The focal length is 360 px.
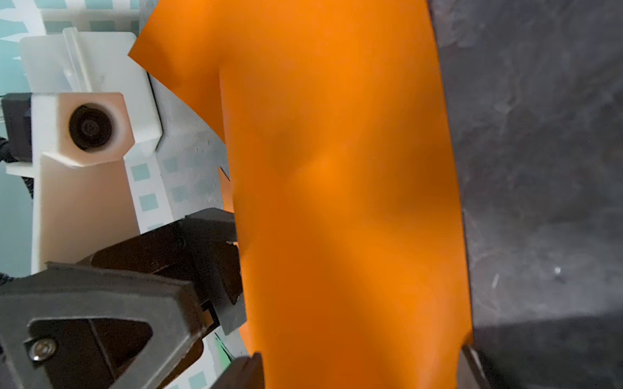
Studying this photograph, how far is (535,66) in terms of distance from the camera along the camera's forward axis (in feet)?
0.197

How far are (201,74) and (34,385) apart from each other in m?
0.134

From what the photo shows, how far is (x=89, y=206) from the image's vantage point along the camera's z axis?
0.196 metres

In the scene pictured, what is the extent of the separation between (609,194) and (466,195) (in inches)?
1.18

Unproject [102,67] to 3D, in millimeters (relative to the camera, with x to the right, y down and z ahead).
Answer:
(-268, -155, 503)

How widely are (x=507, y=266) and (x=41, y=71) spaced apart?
1.912ft

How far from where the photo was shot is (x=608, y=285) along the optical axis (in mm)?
58

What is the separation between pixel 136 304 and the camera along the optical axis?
5.24 inches

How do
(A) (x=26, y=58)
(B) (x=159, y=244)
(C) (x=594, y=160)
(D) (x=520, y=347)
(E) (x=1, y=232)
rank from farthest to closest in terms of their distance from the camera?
(E) (x=1, y=232) > (A) (x=26, y=58) > (B) (x=159, y=244) > (D) (x=520, y=347) > (C) (x=594, y=160)

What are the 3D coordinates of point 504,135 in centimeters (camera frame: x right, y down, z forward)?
(4.0, -1.1, 6.9)

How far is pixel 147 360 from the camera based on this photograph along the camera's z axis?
133 mm

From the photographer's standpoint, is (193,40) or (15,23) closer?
(193,40)

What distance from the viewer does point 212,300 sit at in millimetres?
226

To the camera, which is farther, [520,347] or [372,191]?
[372,191]

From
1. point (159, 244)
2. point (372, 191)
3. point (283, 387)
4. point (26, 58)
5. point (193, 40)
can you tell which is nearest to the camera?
point (372, 191)

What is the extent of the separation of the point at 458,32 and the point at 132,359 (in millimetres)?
163

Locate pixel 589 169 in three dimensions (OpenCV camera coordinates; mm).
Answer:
(48, -4, 56)

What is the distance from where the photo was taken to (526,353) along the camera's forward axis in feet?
0.255

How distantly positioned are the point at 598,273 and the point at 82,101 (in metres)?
0.217

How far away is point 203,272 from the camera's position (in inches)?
8.84

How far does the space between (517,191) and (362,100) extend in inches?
1.80

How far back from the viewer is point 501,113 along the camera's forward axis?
0.068 m
